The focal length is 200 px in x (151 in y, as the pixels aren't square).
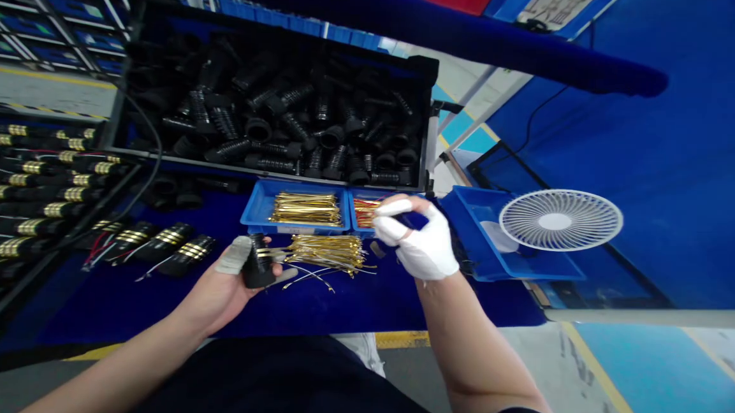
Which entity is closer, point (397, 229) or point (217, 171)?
point (397, 229)

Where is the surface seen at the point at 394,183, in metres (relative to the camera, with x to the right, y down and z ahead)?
(0.052, -0.065, 0.437)

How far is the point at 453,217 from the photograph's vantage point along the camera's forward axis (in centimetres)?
56.7

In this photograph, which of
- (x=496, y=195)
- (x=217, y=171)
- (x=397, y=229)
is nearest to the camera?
(x=397, y=229)

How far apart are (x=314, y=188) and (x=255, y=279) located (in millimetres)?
276

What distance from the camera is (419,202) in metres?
0.231

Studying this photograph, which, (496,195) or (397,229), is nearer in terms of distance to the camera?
(397,229)

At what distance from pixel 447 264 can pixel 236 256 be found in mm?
240

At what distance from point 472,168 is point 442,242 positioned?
2.203 feet

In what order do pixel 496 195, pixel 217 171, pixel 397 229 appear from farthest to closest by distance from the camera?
pixel 496 195 > pixel 217 171 > pixel 397 229

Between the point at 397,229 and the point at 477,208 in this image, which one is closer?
the point at 397,229

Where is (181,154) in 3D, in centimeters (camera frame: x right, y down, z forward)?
(-34.2, -12.9, 31.6)

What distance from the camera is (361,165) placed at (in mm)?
422

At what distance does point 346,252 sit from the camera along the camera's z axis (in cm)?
39.5

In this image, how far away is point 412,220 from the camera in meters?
0.234

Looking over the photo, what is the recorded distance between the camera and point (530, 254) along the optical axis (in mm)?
554

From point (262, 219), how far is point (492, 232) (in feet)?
1.844

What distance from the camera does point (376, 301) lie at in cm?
37.5

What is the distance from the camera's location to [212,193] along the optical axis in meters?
0.392

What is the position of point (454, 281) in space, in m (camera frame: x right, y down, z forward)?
(0.099, 0.116, 0.251)

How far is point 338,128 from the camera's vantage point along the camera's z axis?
0.386m

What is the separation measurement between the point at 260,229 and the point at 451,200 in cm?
48.7

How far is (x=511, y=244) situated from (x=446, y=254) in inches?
15.74
